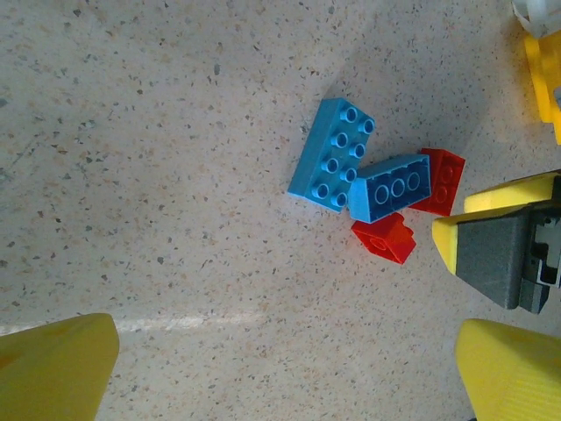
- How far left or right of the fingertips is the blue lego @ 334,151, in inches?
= right by 1.1
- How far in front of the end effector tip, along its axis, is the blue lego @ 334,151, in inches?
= 5.2
